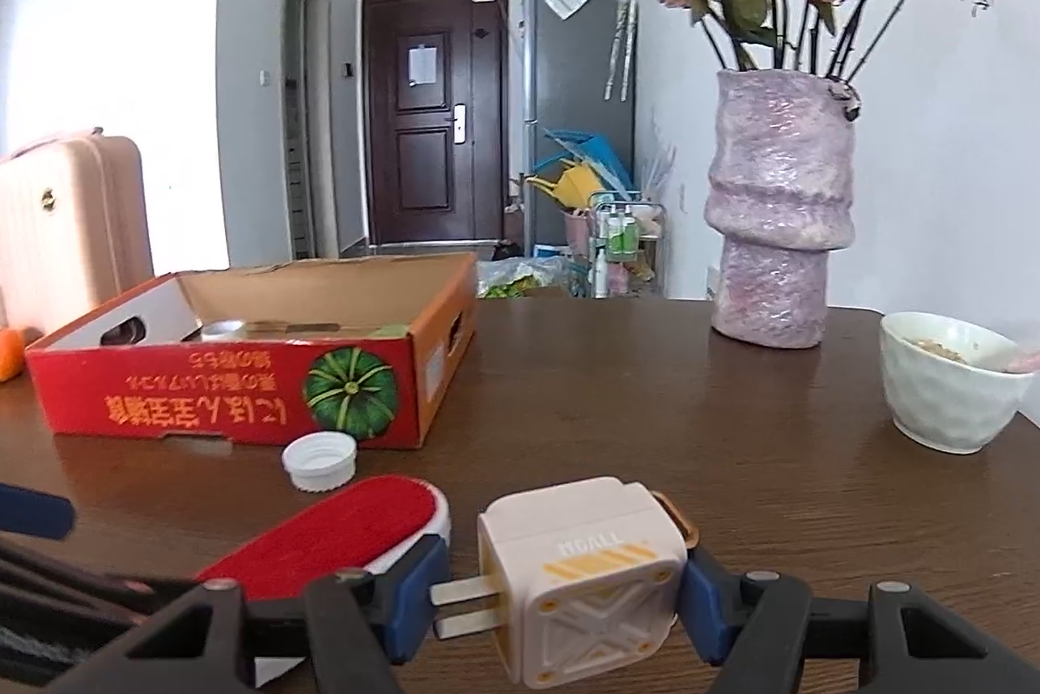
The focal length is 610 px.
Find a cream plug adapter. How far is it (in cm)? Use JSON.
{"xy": [584, 581], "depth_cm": 11.1}
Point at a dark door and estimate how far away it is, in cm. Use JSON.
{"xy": [435, 120], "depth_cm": 423.3}
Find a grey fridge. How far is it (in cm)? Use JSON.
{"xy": [575, 87], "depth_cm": 268.2}
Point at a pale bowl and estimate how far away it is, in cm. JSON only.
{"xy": [949, 379], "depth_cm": 30.6}
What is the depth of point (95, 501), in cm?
27.9
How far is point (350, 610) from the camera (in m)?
0.081
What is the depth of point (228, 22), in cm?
214.6
